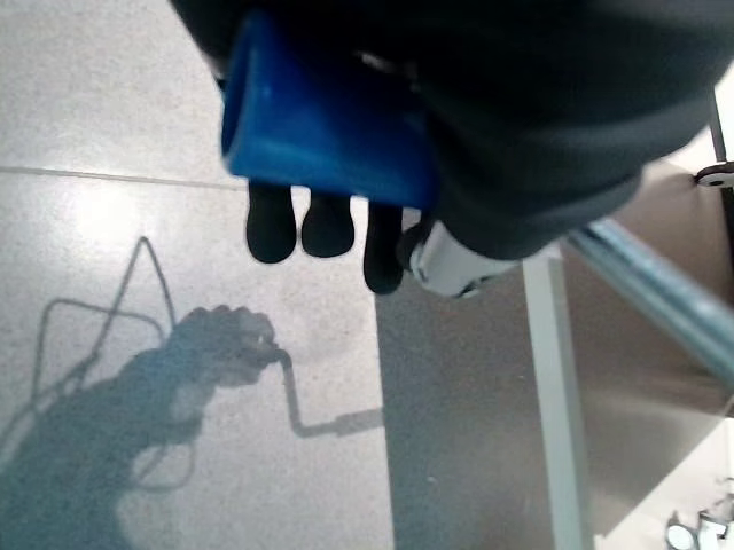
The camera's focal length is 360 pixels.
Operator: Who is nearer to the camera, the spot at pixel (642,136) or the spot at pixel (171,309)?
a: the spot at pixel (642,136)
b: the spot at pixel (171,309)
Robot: a
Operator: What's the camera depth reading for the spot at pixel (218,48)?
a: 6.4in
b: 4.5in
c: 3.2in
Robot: c
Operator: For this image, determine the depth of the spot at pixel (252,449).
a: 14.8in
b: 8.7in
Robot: a
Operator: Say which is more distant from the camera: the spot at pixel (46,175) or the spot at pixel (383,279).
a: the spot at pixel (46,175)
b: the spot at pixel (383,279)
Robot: a
